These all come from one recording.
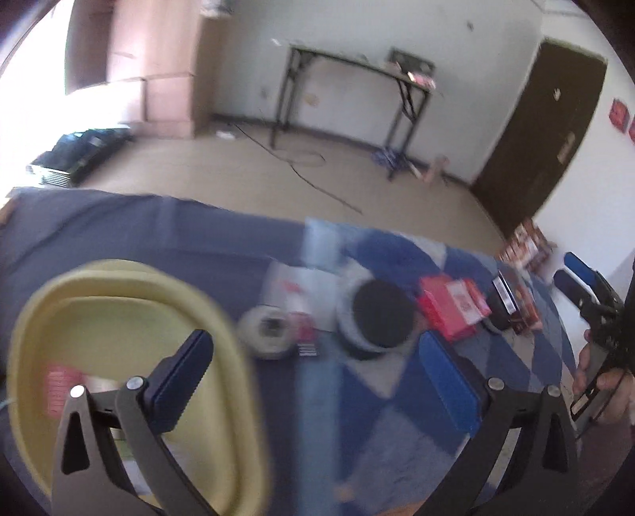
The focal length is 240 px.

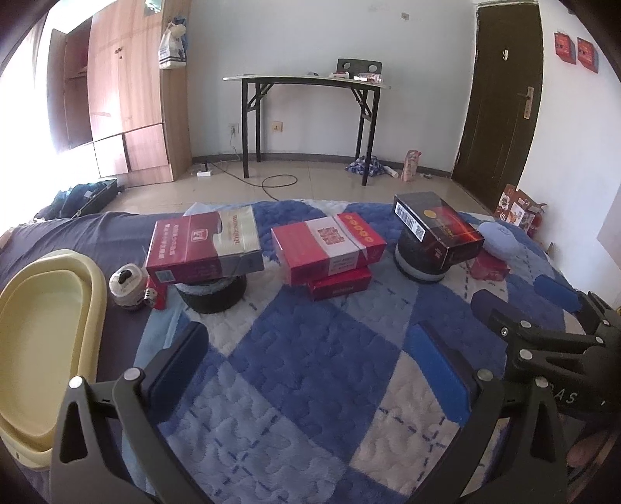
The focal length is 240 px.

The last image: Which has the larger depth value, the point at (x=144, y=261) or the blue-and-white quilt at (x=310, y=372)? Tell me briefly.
the point at (x=144, y=261)
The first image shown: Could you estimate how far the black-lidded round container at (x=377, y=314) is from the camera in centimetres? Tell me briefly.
Around 20.0 centimetres.
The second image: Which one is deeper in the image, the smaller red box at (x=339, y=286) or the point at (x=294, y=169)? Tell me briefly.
The point at (x=294, y=169), I'd say.
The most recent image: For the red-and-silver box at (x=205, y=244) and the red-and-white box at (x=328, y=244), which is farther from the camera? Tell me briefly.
Looks like the red-and-white box.
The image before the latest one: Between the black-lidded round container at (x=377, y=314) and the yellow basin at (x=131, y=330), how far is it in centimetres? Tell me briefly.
About 22.0 centimetres apart.
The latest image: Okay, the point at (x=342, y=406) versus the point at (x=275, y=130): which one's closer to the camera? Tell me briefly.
Closer: the point at (x=342, y=406)
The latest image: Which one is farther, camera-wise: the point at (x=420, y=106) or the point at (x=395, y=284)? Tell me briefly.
The point at (x=420, y=106) is further.
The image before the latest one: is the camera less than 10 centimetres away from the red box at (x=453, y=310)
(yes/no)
no
